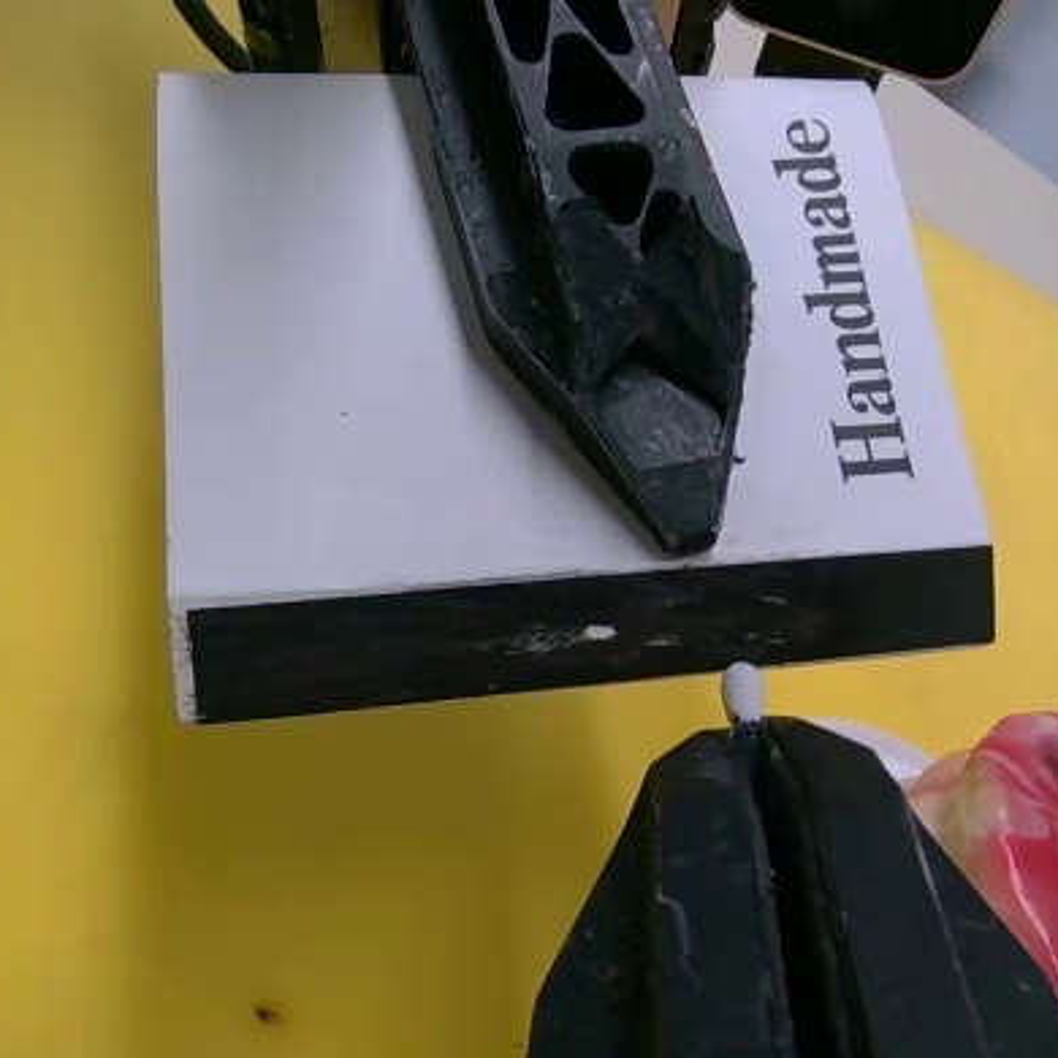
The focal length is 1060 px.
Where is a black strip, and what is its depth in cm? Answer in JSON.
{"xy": [435, 644], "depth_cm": 10.3}
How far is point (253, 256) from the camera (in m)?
0.11
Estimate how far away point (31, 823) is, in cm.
14.1
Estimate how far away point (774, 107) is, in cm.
13.1
